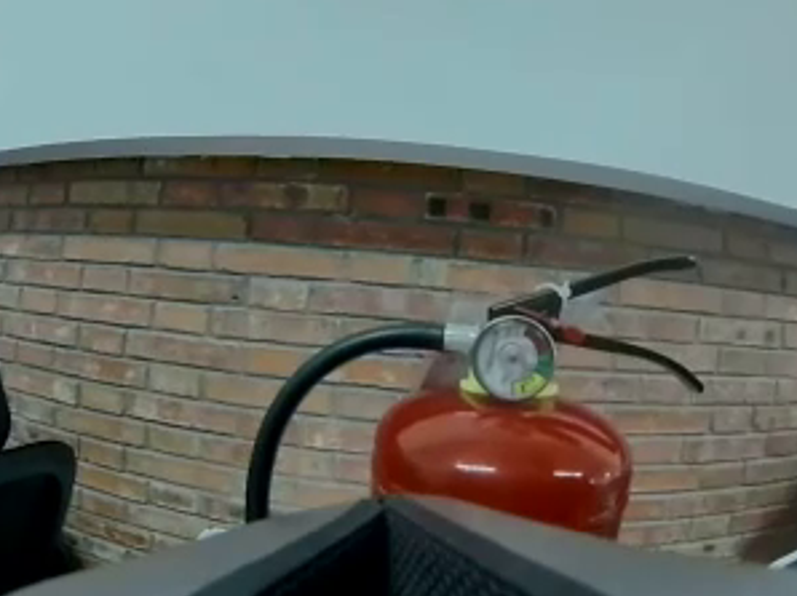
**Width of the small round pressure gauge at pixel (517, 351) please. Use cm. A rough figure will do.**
4

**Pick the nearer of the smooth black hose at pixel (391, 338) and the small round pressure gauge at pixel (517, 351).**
small round pressure gauge

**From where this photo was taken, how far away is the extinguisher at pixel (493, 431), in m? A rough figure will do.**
0.16

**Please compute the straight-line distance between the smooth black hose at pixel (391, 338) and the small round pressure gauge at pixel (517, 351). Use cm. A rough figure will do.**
6

